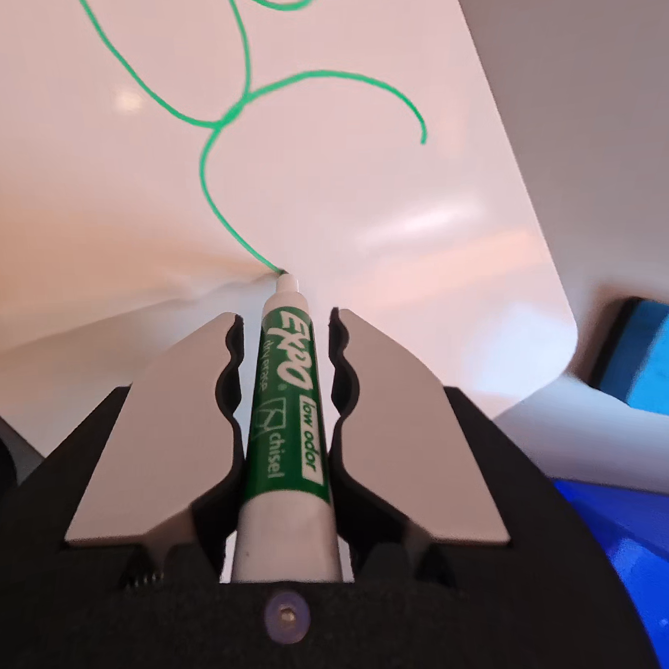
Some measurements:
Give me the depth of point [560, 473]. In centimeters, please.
23
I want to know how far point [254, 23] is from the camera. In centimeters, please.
13
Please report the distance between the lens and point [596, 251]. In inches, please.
8
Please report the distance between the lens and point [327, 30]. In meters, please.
0.14
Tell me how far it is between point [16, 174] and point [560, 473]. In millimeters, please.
285
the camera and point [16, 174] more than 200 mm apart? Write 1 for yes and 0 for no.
0
